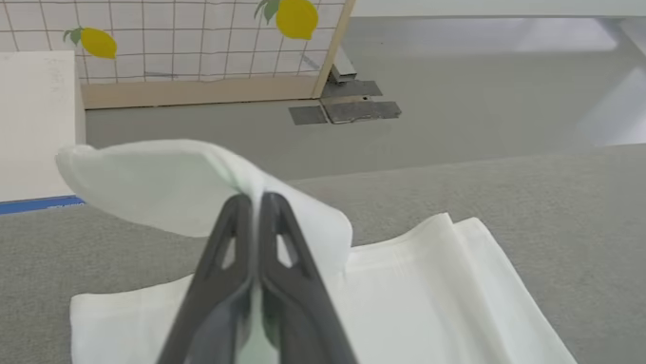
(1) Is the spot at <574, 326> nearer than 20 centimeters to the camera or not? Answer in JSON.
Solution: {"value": false}
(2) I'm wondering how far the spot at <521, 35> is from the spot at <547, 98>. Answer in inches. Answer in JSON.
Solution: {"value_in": 9.7}
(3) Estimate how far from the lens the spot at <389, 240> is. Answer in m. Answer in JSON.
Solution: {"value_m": 0.372}
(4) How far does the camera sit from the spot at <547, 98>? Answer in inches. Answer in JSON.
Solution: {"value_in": 46.2}
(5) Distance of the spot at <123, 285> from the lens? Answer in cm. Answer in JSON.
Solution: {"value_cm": 29.1}
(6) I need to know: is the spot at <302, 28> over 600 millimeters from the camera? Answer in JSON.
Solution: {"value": true}
